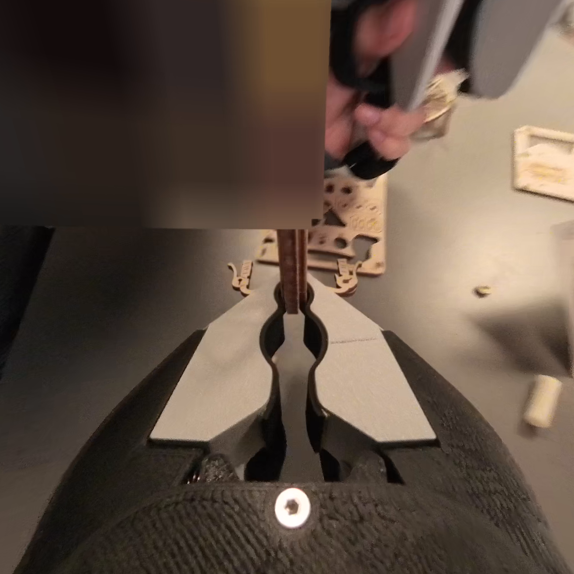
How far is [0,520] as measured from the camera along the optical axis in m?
0.136

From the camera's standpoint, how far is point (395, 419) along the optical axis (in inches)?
2.61

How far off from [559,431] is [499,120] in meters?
0.294

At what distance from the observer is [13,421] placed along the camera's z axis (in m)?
0.160

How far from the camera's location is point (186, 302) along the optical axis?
19.8cm

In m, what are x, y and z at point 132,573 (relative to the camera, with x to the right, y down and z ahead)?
(-0.022, 0.042, 0.041)

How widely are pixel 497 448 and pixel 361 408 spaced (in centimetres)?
2.9

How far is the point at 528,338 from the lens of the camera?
0.578ft

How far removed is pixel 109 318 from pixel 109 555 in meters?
0.174

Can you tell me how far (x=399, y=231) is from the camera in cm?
22.6

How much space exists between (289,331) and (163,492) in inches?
5.20

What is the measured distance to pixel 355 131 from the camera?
220mm

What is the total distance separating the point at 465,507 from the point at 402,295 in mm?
156

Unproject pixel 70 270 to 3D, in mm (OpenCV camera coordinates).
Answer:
(-152, -11, 215)

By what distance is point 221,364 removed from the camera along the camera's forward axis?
0.274ft

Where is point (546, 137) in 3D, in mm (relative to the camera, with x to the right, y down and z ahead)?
(245, -140, 281)

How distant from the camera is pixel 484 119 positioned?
0.989ft

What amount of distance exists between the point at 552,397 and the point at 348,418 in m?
0.155
